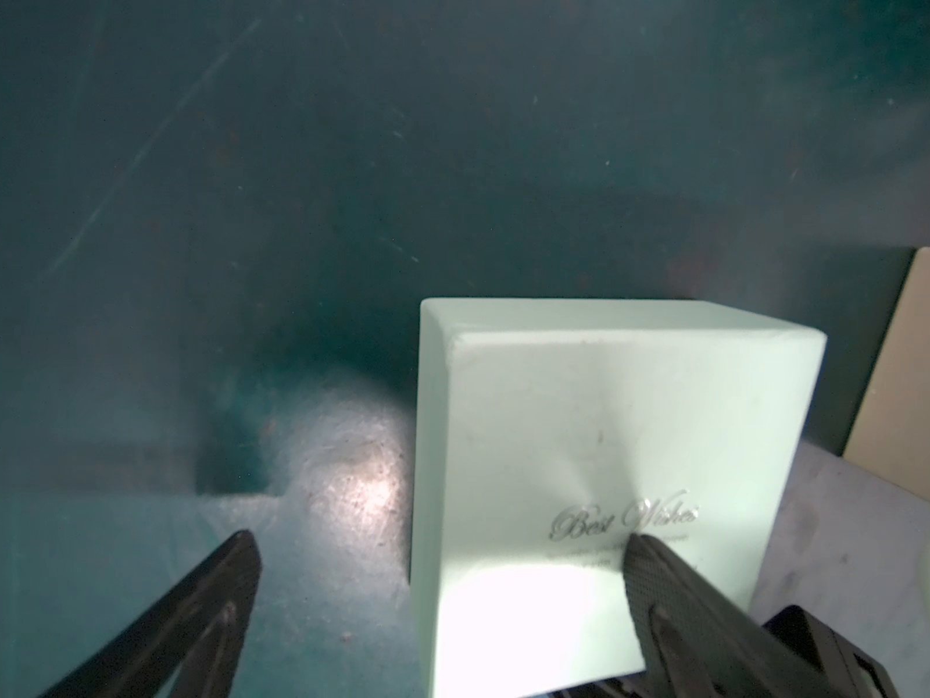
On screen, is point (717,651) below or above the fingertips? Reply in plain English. Point (717,651) appears below the fingertips in the picture.
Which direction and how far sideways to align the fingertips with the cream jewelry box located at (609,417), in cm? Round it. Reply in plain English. It's 3cm to the right.
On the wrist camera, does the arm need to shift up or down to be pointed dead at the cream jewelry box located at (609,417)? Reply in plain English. That's a move up.
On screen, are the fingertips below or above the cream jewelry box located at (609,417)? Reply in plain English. In the frame, the fingertips are below the cream jewelry box located at (609,417).
